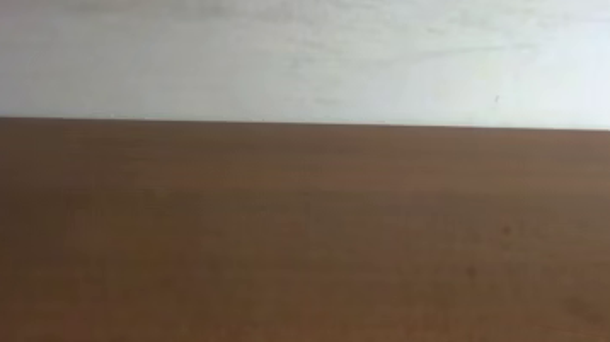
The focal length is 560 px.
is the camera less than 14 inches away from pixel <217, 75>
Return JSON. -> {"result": false}
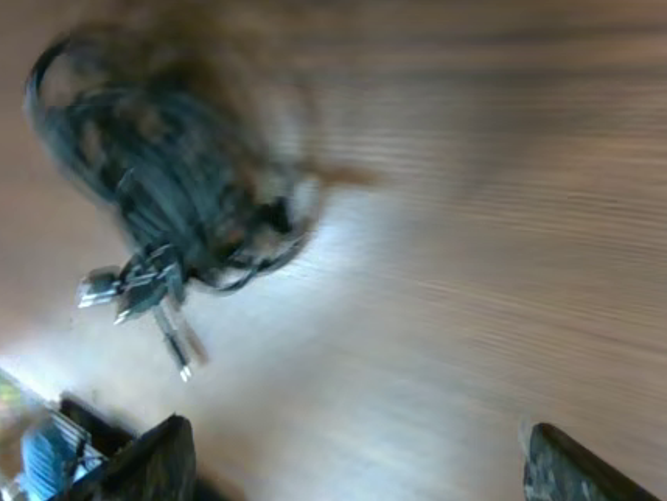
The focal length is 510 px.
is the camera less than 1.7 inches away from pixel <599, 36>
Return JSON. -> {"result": false}
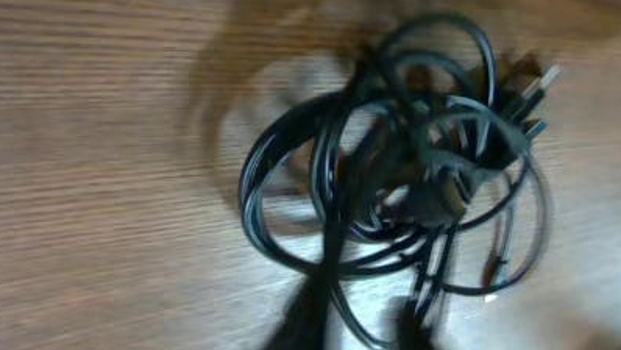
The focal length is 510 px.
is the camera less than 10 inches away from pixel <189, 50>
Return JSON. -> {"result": true}
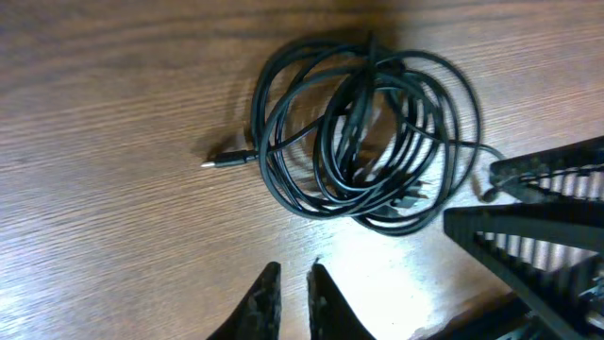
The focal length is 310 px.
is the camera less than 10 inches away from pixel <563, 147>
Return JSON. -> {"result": true}
